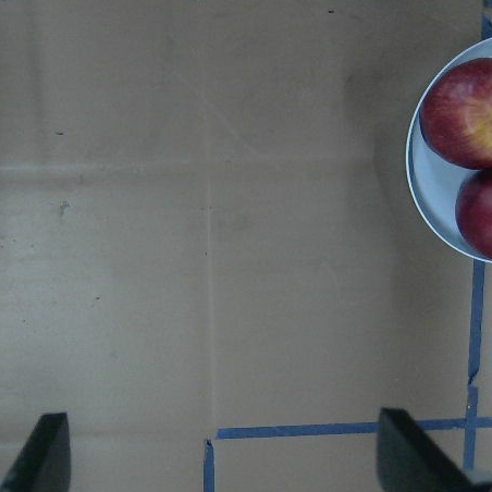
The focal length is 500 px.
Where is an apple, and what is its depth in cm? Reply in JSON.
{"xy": [475, 112], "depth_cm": 34.6}
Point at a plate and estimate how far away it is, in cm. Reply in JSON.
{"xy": [435, 180], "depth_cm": 41.1}
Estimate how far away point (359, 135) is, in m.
0.41
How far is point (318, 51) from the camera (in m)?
0.41
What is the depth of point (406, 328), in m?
0.44
